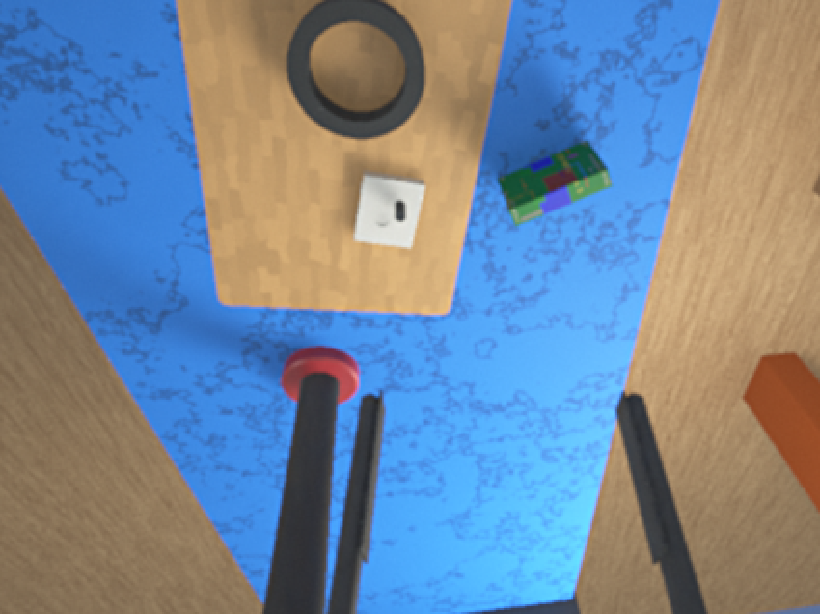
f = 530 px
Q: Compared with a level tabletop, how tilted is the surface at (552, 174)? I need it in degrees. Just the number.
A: 90
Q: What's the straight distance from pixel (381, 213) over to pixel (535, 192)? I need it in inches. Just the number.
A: 5.8
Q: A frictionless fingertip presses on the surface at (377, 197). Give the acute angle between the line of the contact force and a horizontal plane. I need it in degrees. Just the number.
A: 90
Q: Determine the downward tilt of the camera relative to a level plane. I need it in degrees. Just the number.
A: 49
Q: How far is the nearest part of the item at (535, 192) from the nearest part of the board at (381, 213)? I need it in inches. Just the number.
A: 2.7
